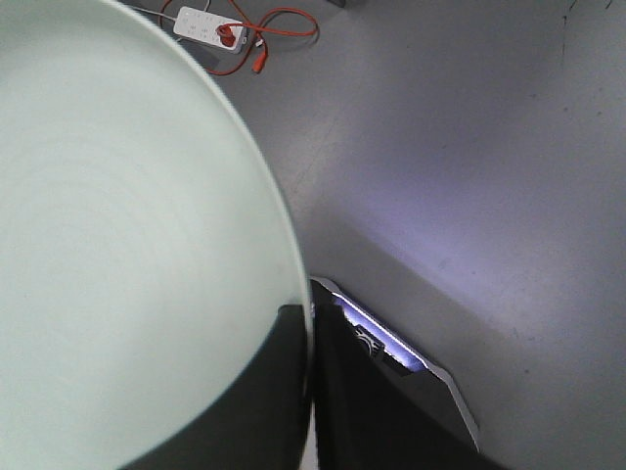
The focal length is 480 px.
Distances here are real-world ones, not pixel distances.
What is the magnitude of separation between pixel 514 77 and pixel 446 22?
0.21m

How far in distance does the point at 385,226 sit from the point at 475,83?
37.4 centimetres

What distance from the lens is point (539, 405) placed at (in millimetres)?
969

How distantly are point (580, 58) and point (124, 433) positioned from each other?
1.12 m

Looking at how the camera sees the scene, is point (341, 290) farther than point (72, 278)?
Yes

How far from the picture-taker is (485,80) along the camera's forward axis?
106.8cm

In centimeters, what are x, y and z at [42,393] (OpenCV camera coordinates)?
(-8.7, 5.7, 15.7)

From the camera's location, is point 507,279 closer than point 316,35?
Yes

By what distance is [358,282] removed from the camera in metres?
1.12

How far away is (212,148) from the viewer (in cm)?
13.3

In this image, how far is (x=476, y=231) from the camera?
1039 millimetres

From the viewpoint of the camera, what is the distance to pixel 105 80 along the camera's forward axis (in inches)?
5.55

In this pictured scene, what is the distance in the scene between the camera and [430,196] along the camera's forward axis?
1.08 metres

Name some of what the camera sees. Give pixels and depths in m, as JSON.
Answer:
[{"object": "white power strip", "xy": [210, 29], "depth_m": 1.281}, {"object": "plate", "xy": [128, 225], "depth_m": 0.144}]

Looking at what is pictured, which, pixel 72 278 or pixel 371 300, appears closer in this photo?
pixel 72 278

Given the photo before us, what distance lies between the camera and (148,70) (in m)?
0.14

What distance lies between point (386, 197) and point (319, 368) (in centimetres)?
103.5

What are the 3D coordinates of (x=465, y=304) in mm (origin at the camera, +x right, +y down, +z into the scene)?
(329, 185, 1038)
